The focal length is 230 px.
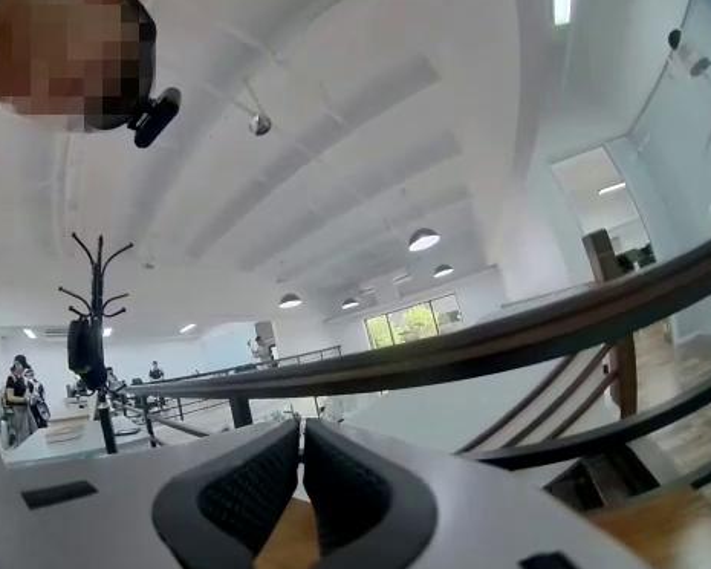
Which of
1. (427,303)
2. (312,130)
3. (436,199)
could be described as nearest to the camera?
(312,130)

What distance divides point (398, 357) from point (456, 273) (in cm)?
682.3

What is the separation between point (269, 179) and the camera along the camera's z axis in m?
3.390

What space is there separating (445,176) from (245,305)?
5.538 meters

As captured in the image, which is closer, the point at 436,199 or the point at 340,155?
the point at 340,155

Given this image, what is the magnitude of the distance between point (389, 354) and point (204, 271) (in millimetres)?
6111

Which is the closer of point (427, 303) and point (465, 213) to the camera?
point (465, 213)

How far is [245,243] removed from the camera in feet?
15.207

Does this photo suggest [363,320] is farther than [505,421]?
Yes

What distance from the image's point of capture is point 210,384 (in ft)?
2.247

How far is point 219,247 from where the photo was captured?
4413 mm

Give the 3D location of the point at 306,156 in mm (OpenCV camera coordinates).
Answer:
(-674, -1940, 3232)

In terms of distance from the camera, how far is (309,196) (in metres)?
4.014

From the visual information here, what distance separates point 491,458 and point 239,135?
11.581 feet

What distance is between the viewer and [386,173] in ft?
13.020

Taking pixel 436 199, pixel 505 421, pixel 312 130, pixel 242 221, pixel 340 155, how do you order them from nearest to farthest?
pixel 505 421 → pixel 312 130 → pixel 340 155 → pixel 242 221 → pixel 436 199

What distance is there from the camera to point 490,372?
334 millimetres

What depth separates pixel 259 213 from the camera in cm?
396.1

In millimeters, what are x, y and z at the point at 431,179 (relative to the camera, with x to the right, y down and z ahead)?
(1495, -2001, 4305)

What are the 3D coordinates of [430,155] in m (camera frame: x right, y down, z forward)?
(1.331, -2.210, 3.770)

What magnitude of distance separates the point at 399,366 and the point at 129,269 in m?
5.865

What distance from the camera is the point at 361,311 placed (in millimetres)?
7168

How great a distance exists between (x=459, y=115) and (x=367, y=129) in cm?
143.4
